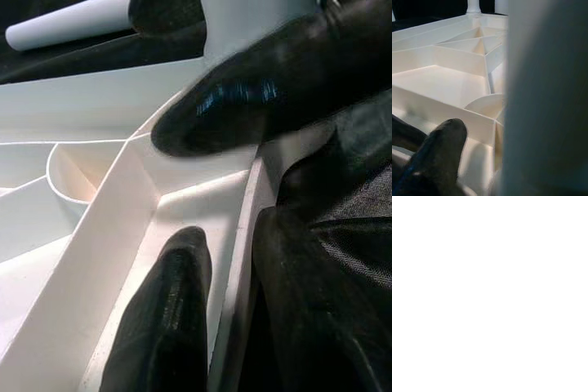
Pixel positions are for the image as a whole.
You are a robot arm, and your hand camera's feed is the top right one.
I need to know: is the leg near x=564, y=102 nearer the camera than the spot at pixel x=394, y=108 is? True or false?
true
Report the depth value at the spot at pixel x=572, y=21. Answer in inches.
The spot at pixel x=572, y=21 is at a depth of 2.6in.
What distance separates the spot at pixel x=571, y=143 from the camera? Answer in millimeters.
In camera coordinates, the spot at pixel x=571, y=143 has a depth of 78mm.
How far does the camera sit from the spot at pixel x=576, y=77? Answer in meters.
From where the picture was taken, the spot at pixel x=576, y=77 is about 0.068m away.
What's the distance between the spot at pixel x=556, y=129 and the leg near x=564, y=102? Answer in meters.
Between the spot at pixel x=556, y=129 and the leg near x=564, y=102, the distance is 0.010m.
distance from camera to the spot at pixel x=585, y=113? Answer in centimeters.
Looking through the camera, the spot at pixel x=585, y=113 is about 7.2cm away.
